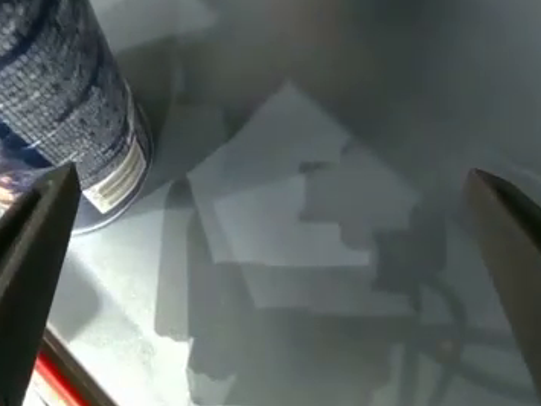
What distance separates pixel column 115, row 284 from the camera?
A: 4.8 inches
B: 7.9 inches
Answer: B
Taking depth into account, what's the distance between pixel column 488, row 393 and pixel column 115, row 284?
A: 12.7 inches
B: 6.2 inches
C: 26.3 inches
Answer: B
Ranking pixel column 450, row 315 and pixel column 496, row 241 by distance from the camera, which comes out farther?
A: pixel column 450, row 315
B: pixel column 496, row 241
Answer: A
What's the camera's distance to pixel column 406, row 278?
A: 8.4 inches
B: 13.8 inches
Answer: A
Pixel column 302, row 202: less than 5 inches from camera?
A: Yes
B: No
Answer: B
Tell me how far into the scene pixel column 148, row 335 sits, measured from the camera.
A: 7.8 inches
B: 4.1 inches
C: 2.1 inches
Answer: A
Give me the depth of pixel column 488, row 393.
A: 2.6 inches
B: 4.6 inches
C: 8.1 inches
Answer: C
